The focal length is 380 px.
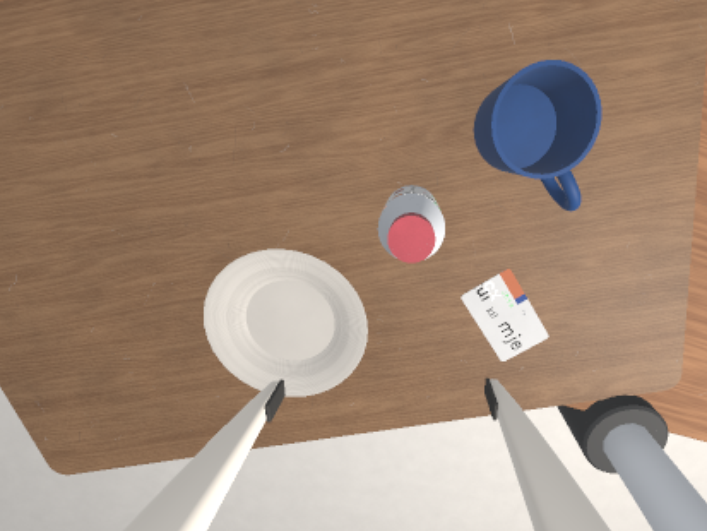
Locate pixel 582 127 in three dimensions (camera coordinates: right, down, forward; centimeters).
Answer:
(16.1, -9.6, 24.5)

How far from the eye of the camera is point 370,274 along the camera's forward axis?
361 millimetres

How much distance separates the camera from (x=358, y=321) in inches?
14.15

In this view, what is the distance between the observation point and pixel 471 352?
0.367 meters

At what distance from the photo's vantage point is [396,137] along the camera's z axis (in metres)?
0.323

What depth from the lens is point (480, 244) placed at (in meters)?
0.336

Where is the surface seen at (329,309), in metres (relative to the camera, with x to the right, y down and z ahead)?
(-0.018, 0.043, 0.373)

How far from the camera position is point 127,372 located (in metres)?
0.432

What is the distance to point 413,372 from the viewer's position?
0.384 metres

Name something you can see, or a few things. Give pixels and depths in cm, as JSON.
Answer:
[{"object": "bottle", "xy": [411, 226], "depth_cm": 23.4}, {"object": "card", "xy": [505, 316], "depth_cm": 35.0}, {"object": "plate", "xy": [285, 322], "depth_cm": 38.4}, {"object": "mug", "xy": [541, 125], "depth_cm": 29.6}]

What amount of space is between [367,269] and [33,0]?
319 millimetres

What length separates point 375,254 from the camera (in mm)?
354
